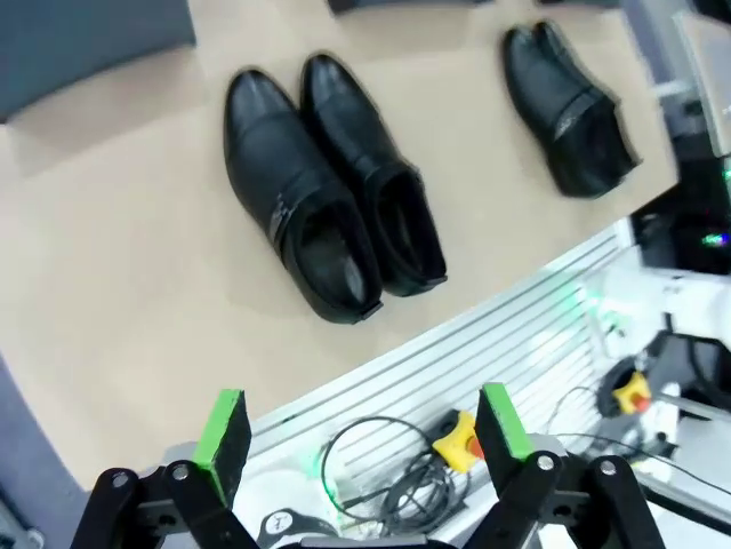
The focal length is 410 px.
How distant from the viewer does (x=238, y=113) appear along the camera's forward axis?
1.173 feet

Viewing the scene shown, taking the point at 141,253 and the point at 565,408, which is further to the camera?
the point at 565,408

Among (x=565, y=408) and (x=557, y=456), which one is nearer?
(x=557, y=456)

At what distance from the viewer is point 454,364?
68.1cm

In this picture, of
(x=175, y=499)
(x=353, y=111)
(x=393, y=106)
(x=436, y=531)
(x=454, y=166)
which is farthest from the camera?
(x=436, y=531)

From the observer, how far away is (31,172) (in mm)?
311

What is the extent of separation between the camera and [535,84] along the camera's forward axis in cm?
49.1

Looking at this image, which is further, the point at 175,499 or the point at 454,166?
the point at 454,166

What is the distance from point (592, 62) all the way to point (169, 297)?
2.516 ft

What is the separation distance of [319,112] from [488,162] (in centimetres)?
24.6

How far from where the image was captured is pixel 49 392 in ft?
1.10

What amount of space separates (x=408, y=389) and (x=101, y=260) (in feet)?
1.60

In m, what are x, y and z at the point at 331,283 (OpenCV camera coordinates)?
(-0.028, 0.001, 0.362)

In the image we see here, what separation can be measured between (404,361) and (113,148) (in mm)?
507

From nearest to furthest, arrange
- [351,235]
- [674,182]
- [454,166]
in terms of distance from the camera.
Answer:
1. [351,235]
2. [454,166]
3. [674,182]

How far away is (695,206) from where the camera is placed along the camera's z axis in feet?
4.50

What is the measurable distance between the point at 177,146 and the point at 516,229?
1.420 ft

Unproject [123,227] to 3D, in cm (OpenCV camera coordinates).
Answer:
(-23.5, -5.3, 35.7)

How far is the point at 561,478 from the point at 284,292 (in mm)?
362

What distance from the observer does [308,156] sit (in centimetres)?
35.0

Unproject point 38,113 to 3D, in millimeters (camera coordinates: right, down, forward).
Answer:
(-336, -173, 306)

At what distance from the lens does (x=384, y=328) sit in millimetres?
470

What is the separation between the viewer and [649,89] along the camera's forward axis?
0.68 metres
